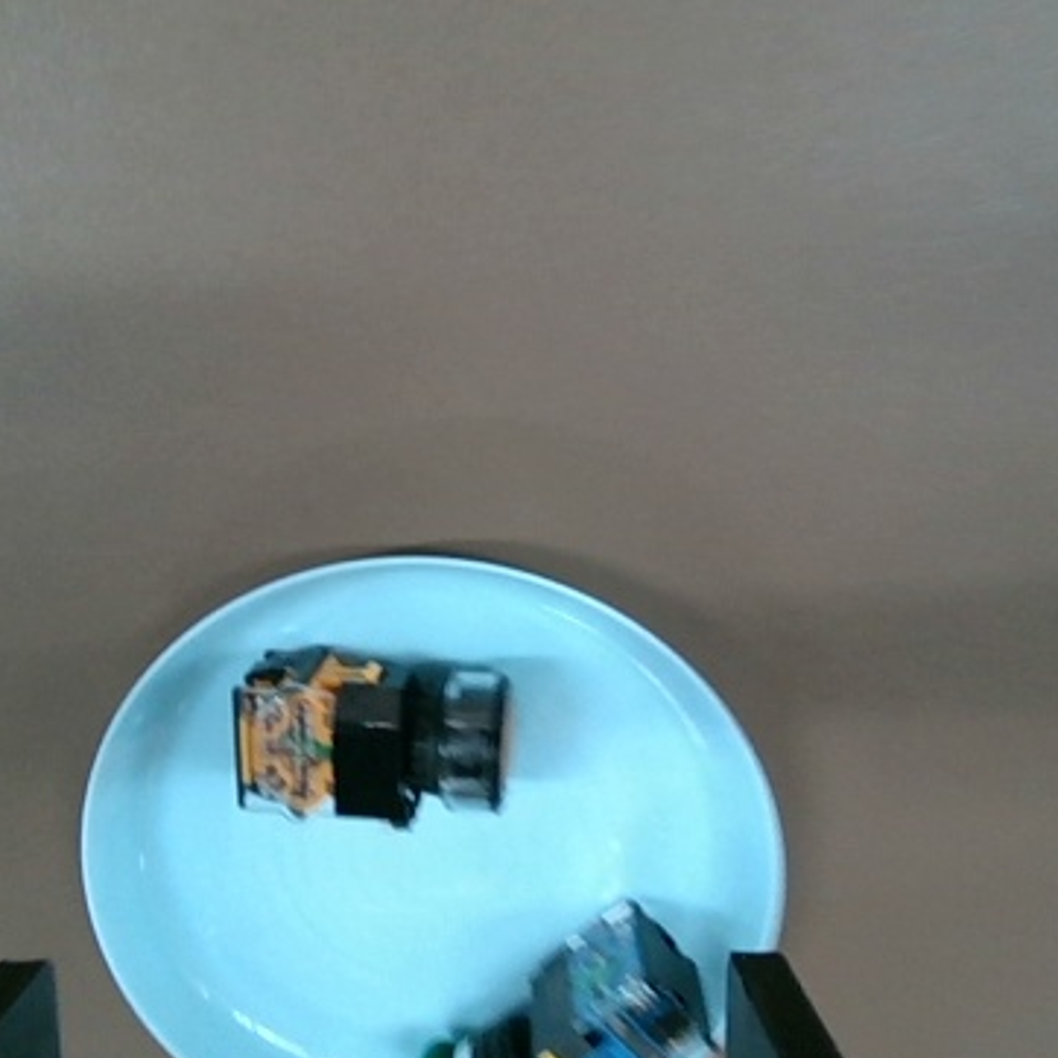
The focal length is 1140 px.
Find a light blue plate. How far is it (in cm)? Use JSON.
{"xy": [296, 954], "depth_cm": 32.5}
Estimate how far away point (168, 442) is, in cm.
28.5
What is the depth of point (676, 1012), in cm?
28.8
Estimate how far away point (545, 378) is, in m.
0.275
